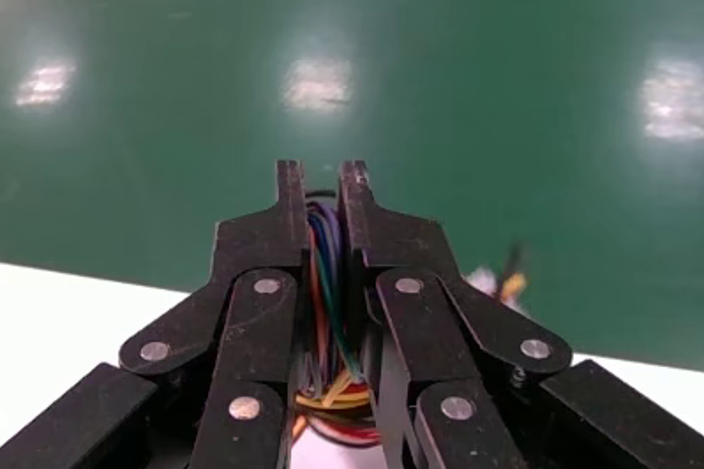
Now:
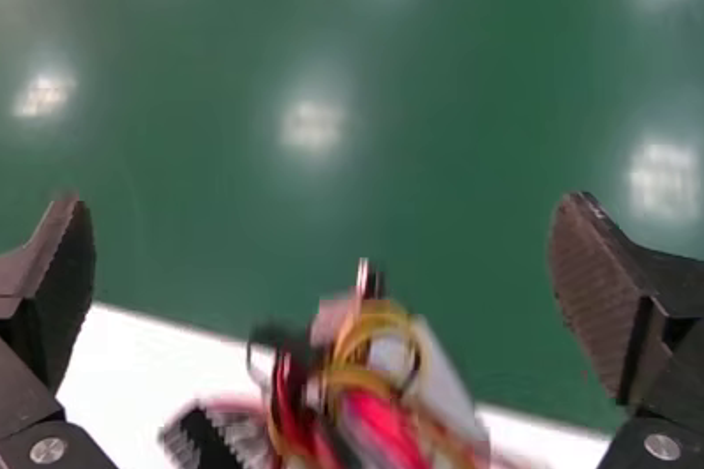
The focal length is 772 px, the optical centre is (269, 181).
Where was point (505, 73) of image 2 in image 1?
[512, 7]
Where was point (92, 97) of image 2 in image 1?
[90, 78]
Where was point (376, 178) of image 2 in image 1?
[383, 129]
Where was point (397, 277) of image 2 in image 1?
hidden
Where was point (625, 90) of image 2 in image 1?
[642, 12]
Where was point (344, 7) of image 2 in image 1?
out of view
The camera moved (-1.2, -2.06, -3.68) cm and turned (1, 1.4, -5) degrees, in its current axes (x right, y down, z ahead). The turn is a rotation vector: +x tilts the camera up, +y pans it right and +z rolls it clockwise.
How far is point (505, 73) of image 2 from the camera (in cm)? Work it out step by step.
Match in image 1: (512, 7)
Lens distortion: small
Without the rotation = (512, 7) rotated by (-1, -1.4, 5) degrees = (504, 43)
Disparity in y = 43 - 73 = -30 px
Pixels from centre = 43 - 181 = -138 px
Depth = (focal length * move down - pixels from centre * move ahead) / disparity = (772 * (-2.06) - (-138) * (-3.68)) / (-30) = (-1590.32 - 507.84) / (-30) = -2098.16 / (-30) = 69.9 cm
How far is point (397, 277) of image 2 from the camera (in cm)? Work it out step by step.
Match in image 1: hidden, so can't triangulate
Depth ~ 56.4 cm
